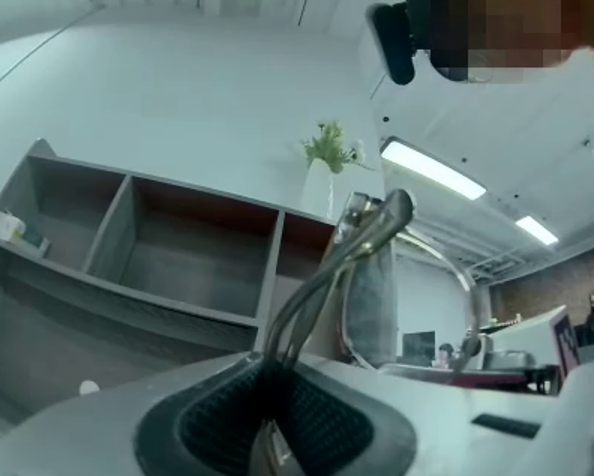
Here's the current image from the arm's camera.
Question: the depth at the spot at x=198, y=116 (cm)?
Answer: 64.4

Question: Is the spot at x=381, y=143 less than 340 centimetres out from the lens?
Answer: yes

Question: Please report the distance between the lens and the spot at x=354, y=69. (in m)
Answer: 1.118

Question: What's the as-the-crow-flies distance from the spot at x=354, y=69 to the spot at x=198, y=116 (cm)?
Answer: 98.4

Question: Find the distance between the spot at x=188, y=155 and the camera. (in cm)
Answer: 57.3

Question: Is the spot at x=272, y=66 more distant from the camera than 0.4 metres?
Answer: yes

